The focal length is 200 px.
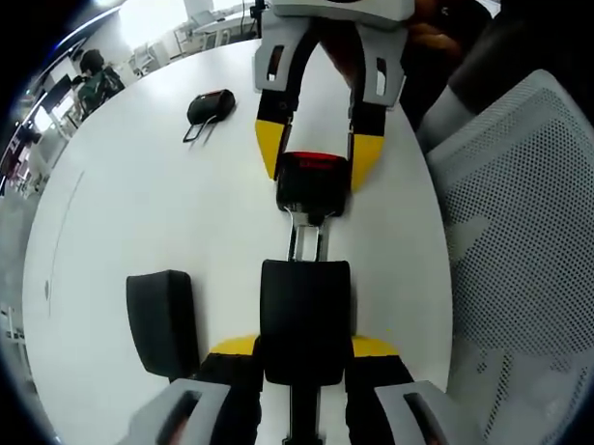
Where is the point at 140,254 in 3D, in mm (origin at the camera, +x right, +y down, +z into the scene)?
(-143, 26, 145)

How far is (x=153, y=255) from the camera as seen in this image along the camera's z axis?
0.471 ft

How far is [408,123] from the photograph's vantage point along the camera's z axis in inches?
7.64

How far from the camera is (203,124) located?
0.200m

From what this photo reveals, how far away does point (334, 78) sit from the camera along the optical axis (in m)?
0.236

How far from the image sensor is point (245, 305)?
0.414 feet

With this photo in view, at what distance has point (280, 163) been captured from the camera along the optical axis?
0.148m

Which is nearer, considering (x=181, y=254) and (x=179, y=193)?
(x=181, y=254)

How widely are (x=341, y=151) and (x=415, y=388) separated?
0.179 m

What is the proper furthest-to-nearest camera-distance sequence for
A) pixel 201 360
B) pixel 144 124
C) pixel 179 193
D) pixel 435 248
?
pixel 144 124 → pixel 179 193 → pixel 435 248 → pixel 201 360

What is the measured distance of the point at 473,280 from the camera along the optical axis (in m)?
0.119

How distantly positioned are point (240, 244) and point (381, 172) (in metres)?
0.131

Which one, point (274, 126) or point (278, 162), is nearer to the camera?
point (274, 126)

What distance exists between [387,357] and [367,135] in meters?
0.129

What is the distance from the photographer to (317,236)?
0.463 feet

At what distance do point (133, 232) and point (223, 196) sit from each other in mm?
104

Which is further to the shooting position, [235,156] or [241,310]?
[235,156]

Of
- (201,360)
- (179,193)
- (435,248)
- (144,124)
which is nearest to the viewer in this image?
(201,360)

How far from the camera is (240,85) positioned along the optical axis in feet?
0.787

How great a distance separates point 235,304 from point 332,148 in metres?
0.153

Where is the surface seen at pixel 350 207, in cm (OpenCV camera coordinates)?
(4.0, -1.2, 15.2)

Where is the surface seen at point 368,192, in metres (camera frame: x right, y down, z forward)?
(0.057, -0.025, 0.156)

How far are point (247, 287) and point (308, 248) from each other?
1.96 inches
